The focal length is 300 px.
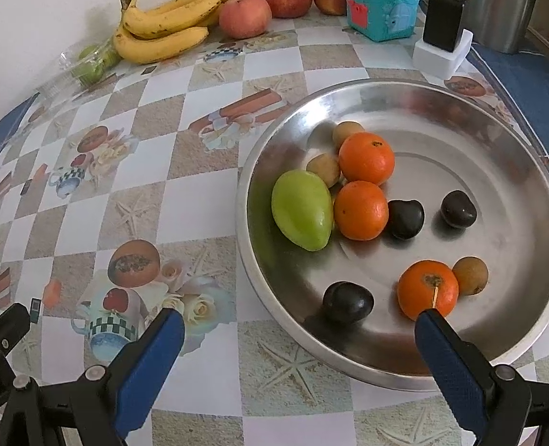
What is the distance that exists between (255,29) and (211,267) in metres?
0.32

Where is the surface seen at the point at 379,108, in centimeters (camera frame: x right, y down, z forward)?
(8.8, -9.9, 22.6)

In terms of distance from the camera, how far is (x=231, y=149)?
0.25 meters

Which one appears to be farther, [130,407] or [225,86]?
[225,86]

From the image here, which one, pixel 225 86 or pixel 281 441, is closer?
pixel 281 441

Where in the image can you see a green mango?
(301, 210)

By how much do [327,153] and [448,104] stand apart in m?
0.12

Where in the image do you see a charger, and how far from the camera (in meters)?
(443, 33), 0.221 meters

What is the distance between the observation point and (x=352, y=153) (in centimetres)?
18.8

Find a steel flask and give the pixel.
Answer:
(492,6)

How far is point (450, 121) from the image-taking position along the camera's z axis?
209 millimetres

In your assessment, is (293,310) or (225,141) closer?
(293,310)

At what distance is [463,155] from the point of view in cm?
20.4

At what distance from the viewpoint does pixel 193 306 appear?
189 mm

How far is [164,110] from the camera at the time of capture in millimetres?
296

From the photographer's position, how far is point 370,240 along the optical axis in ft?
0.62

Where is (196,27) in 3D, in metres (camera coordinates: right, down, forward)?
(-0.117, -0.278, 0.340)

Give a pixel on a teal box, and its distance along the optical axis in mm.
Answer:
(381,4), 254 mm

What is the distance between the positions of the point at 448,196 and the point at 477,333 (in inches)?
3.76

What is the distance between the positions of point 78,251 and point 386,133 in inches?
11.66

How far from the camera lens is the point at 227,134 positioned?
258mm

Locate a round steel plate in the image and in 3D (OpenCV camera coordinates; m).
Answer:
(538, 198), at (0.196, -0.021, 0.152)
